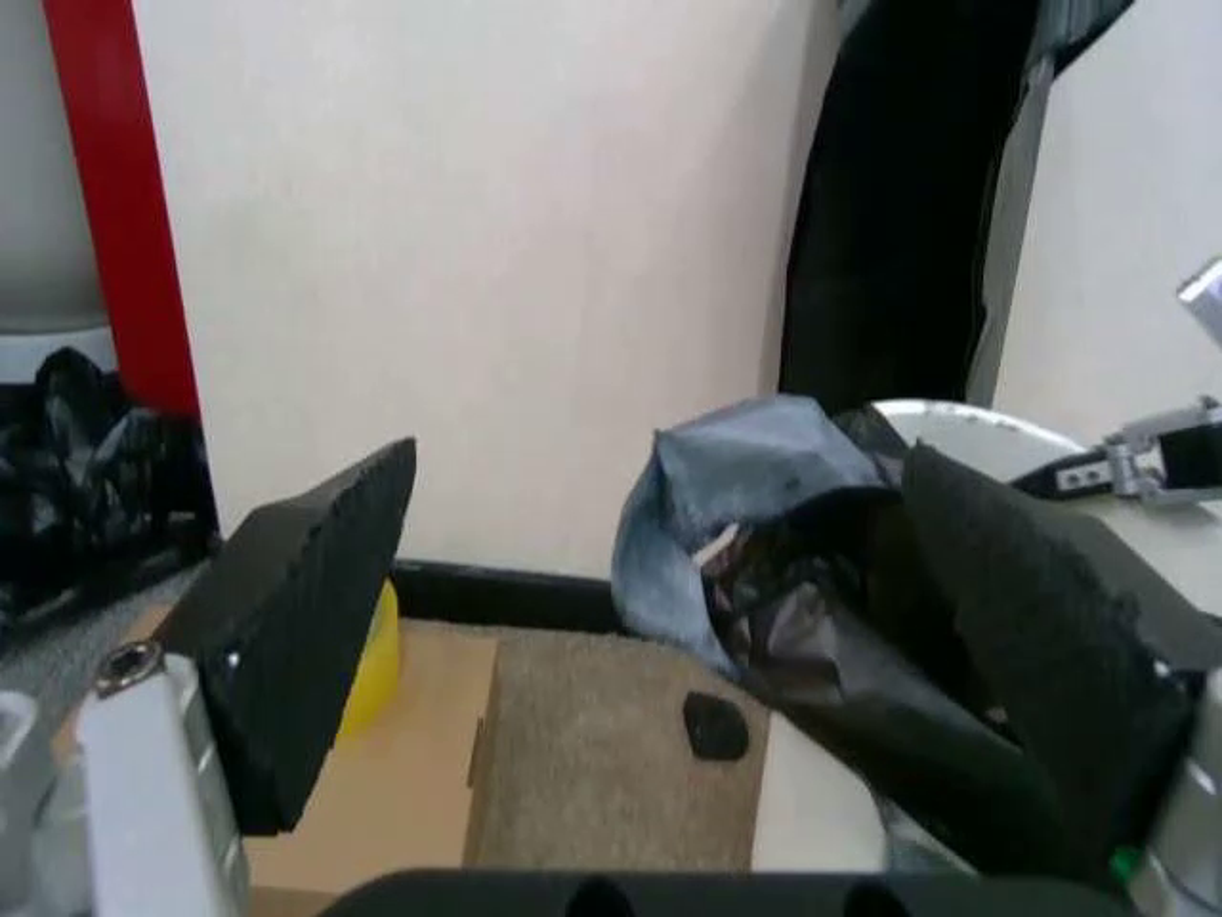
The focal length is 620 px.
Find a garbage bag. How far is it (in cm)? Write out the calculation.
Location: (104, 476)
Endpoints: (107, 375), (107, 597)
Span in the image = 597 − 375 = 222 px
Actual span ≈ 22.1 cm
Distance from the camera = focal length × actual span ÷ span in the image = 620 × 22.1 ÷ 222 = 61.7 cm
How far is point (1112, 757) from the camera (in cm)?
7.6
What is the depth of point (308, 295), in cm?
50.9
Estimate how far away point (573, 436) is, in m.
0.563
